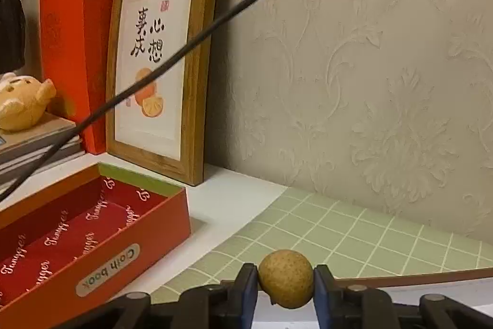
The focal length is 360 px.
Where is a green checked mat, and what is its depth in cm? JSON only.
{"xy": [343, 232], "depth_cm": 39.5}
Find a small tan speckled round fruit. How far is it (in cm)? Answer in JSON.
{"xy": [285, 278], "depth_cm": 14.4}
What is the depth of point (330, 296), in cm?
10.9
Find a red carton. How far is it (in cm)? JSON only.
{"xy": [74, 56], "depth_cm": 55.3}
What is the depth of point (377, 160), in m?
0.440
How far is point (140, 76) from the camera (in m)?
0.524
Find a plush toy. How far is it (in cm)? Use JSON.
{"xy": [15, 101], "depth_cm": 51.9}
